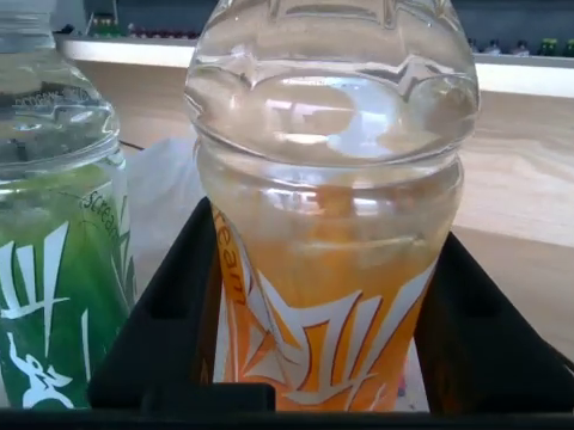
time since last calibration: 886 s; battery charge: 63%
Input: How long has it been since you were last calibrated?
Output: 886 s
Input: How far back from the lens is the green bottle at (x=20, y=239) (cm)? Return JSON.
Output: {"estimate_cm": 13}
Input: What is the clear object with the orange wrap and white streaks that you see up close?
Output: A plastic bottle
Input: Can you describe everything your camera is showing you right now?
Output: A clear plastic bottle with an orange label is right in front of me, between dark gripper parts, and a similar bottle with a green label stands to the left. Behind them is a pale wooden surface with something white and crumpled on it. Small items, some of them green, are lined up along a ledge in the background.
Input: Which is farther away in this picture, the point at (x=565, y=330) or the point at (x=19, y=145)? Return JSON.
Output: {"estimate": "point at (x=565, y=330)"}
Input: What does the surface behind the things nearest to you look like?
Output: It looks like pale, light-brown wood with a visible grain.
